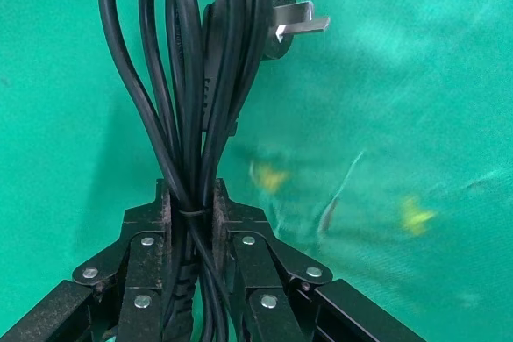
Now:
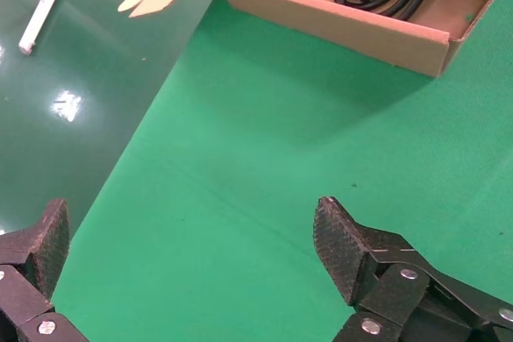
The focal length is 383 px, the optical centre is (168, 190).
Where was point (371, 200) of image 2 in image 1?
[41, 125]
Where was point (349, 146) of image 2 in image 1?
[6, 61]
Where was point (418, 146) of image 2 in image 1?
[72, 46]
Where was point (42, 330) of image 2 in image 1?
on the gripper
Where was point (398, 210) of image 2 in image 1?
[69, 130]
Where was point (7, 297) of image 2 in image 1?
on the gripper
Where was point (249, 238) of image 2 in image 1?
out of view
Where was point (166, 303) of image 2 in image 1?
out of view
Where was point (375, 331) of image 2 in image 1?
on the gripper
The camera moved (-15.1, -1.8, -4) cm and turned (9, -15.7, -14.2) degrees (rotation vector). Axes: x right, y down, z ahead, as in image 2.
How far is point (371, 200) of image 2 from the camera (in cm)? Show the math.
Same point in image 1: (41, 125)
Lens distortion: small
Without the rotation = (41, 125) rotated by (-9, 15.7, 14.2) degrees = (162, 172)
Shift in x = 162 − 371 = -209 px
Pixels from centre = 162 − 168 = -6 px
Depth = (focal length × move right − pixels from centre × move ahead) / shift = (383 × (-15.1) − (-6) × (-4)) / (-209) = (-5783.3 − 24) / (-209) = -5807.3 / (-209) = 27.8 cm
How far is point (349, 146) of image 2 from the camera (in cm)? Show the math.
Same point in image 1: (6, 61)
Lens distortion: small
Without the rotation = (6, 61) rotated by (-9, 15.7, 14.2) degrees = (148, 111)
Shift in x = 148 − 349 = -201 px
Pixels from centre = 148 − 168 = -20 px
Depth = (focal length × move right − pixels from centre × move ahead) / shift = (383 × (-15.1) − (-20) × (-4)) / (-201) = (-5783.3 − 80) / (-201) = -5863.3 / (-201) = 29.2 cm
